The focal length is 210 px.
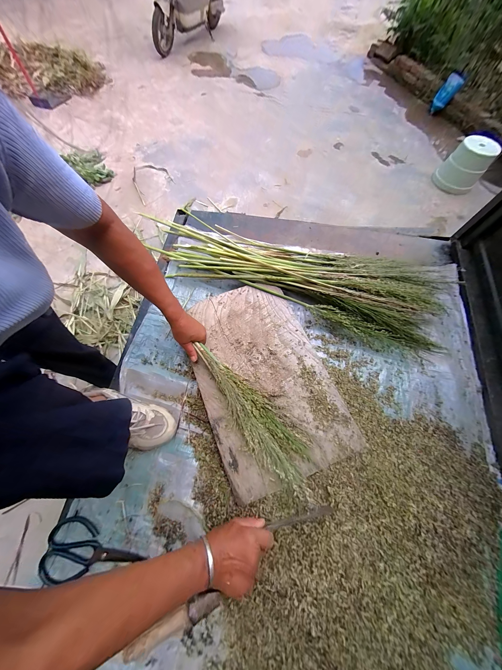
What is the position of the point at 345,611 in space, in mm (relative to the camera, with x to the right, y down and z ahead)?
(166, 488, 379)

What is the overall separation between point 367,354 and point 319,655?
59.3cm

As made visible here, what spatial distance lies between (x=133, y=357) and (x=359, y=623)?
2.321ft

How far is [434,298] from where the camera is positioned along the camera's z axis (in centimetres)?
60.6

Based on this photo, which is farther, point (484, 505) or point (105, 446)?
point (484, 505)

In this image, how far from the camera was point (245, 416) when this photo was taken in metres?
0.472

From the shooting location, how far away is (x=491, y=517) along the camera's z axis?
0.459 meters

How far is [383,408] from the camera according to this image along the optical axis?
54.9 cm

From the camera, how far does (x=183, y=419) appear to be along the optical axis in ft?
1.728

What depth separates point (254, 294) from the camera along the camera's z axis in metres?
0.614

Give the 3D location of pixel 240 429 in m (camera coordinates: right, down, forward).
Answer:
(-0.023, 0.210, 0.478)

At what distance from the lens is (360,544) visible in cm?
41.8

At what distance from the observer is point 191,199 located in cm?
159.3

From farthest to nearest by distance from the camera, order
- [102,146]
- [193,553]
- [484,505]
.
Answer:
[102,146] > [484,505] > [193,553]

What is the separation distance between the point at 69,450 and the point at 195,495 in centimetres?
36.2

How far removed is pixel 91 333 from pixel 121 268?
0.945 m

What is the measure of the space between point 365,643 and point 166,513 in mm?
425

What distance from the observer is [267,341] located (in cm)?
56.2

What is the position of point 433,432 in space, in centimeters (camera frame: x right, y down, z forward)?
(44.4, 23.9, 52.3)

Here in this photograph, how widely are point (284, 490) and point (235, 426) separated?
0.161m

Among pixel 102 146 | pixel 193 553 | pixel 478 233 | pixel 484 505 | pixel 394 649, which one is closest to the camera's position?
pixel 193 553

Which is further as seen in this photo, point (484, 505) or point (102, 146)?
point (102, 146)

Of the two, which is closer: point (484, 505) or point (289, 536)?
point (289, 536)
